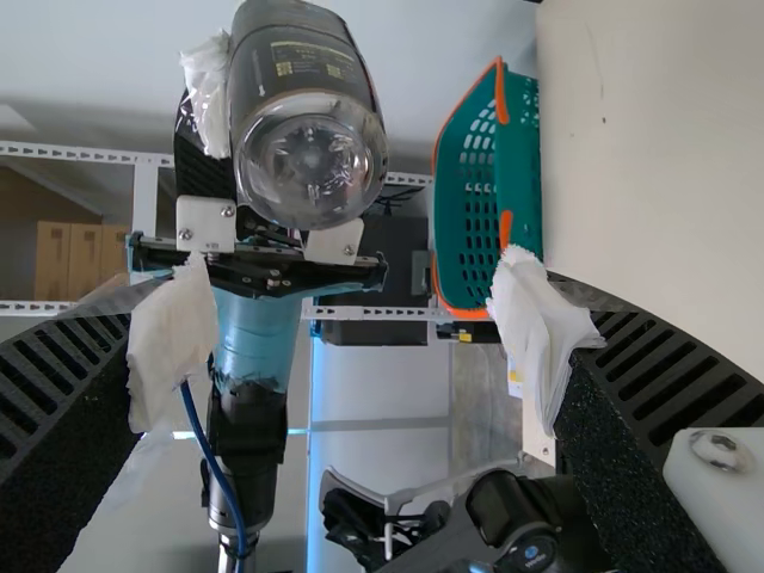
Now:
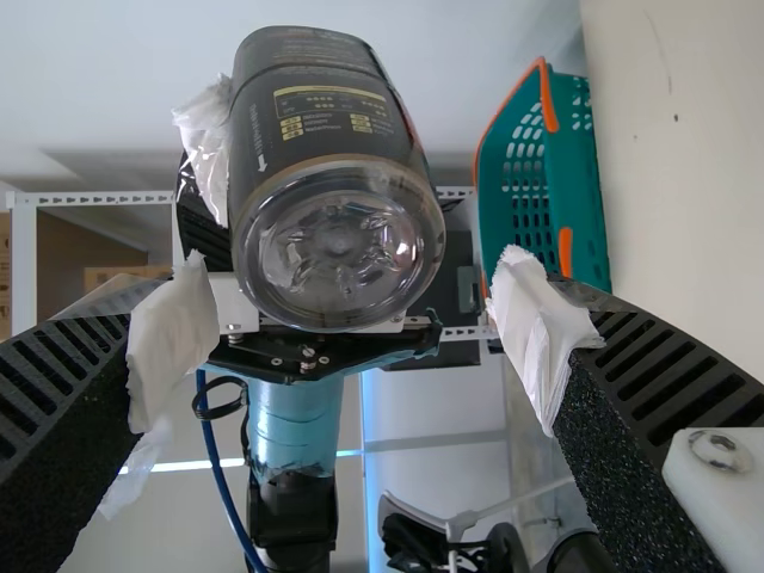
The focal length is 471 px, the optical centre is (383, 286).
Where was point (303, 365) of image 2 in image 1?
[269, 282]
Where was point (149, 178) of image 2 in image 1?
[113, 138]
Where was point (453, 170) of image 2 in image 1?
[414, 158]
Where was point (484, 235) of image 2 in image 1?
[438, 219]
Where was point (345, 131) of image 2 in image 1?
[322, 74]
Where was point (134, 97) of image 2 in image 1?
[105, 52]
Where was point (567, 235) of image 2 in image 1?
[507, 218]
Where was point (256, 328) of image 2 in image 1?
[231, 248]
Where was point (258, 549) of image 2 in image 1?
[216, 457]
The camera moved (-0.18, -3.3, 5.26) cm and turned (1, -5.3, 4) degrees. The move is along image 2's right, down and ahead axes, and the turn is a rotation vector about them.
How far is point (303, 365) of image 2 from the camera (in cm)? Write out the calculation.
Same point in image 1: (269, 282)
Lens distortion: small
Corrected for the turn = (269, 282) rotated by (-1, 5.3, -4) degrees = (314, 297)
Disparity in y = 297 − 365 = -68 px
Pixels from centre = 297 − 286 = 11 px
Depth = (focal length × move down − pixels from centre × move ahead) / disparity = (471 × (-3.3) − 11 × 5.26) / (-68) = (-1554.3 − 57.86) / (-68) = -1612.16 / (-68) = 23.7 cm
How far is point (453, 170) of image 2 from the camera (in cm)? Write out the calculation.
Same point in image 1: (414, 158)
Lens distortion: small
Corrected for the turn = (414, 158) rotated by (-1, 5.3, -4) degrees = (449, 162)
Disparity in y = 162 − 170 = -8 px, too small to triangulate
Depth by eye ≈ 131.7 cm
